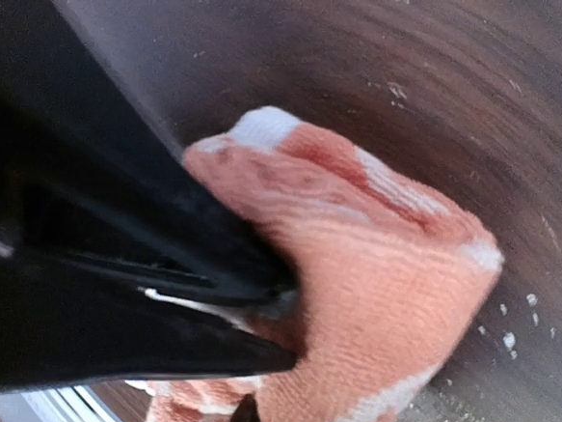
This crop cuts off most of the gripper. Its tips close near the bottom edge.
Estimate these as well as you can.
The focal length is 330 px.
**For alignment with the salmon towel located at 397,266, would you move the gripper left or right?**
right

